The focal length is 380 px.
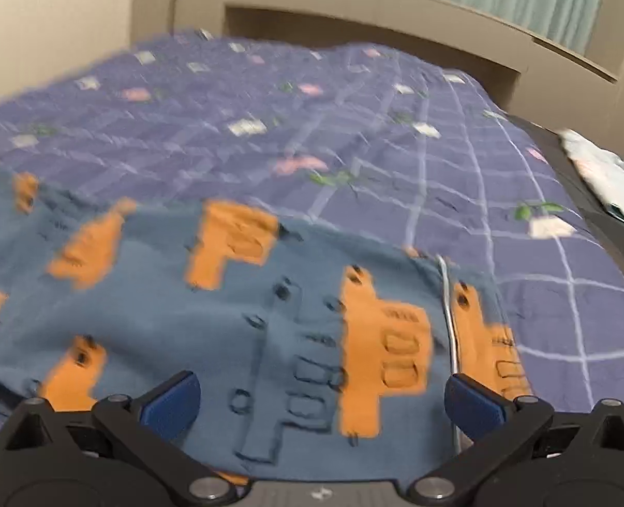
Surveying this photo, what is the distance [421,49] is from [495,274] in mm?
1650

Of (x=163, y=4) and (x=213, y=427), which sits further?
(x=163, y=4)

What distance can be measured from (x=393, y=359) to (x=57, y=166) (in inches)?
13.94

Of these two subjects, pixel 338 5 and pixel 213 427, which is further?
pixel 338 5

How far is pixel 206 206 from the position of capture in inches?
9.06

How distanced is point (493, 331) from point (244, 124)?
1.217 feet

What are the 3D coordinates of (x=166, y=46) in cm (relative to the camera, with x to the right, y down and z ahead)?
(-40.8, -59.0, 91.8)

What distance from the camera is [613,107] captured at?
52.01 inches

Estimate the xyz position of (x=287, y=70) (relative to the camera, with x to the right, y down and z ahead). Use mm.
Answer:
(-54, -402, 775)

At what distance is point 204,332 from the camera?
6.23 inches

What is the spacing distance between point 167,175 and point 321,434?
0.880 ft

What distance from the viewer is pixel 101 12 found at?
141.8cm

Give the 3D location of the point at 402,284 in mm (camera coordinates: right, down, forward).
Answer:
(50, 17, 208)

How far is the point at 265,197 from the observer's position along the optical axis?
0.880ft

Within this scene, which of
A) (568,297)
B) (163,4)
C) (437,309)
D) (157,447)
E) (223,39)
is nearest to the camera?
(157,447)

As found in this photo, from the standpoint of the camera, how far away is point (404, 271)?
0.696ft

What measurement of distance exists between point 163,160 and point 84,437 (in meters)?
0.32

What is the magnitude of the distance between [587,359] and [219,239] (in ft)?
0.80

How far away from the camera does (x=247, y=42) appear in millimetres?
1091

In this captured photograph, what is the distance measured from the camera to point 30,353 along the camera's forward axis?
13.2 centimetres

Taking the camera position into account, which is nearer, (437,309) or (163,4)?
(437,309)

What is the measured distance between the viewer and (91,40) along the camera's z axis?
1.45 m

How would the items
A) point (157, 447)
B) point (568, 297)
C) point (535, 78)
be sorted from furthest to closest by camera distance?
point (535, 78) > point (568, 297) > point (157, 447)
